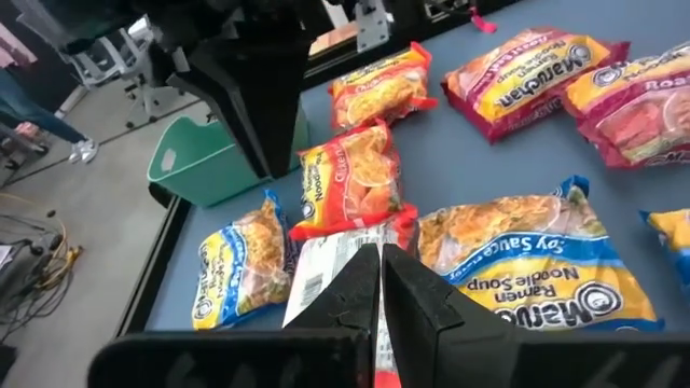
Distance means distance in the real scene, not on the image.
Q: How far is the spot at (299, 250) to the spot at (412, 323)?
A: 0.291 m.
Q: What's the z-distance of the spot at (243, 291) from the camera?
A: 0.312 m.
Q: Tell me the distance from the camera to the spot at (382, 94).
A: 0.395 m.
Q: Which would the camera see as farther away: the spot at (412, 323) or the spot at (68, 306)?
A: The spot at (68, 306).
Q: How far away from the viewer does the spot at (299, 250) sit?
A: 0.355 m.
